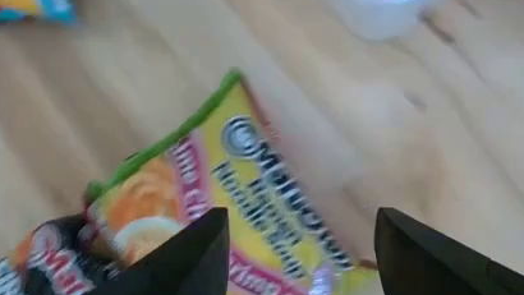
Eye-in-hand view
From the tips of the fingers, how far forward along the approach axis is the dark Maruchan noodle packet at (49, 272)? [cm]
8.7 cm in the pointing direction.
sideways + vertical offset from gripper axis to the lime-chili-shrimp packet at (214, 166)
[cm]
To center the lime-chili-shrimp packet at (214, 166) on the tool axis, the gripper moves 3.8 cm to the left and 2.2 cm down.
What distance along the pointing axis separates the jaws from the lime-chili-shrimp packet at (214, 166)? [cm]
That'd be 9.8 cm.
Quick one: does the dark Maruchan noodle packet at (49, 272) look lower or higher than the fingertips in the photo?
In the photo, the dark Maruchan noodle packet at (49, 272) appears lower than the fingertips.
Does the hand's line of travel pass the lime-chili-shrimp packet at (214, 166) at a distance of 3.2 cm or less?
No.
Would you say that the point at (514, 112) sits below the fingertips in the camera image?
No.
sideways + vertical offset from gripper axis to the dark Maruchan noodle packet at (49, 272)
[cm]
It's 12.7 cm to the left and 7.9 cm down.
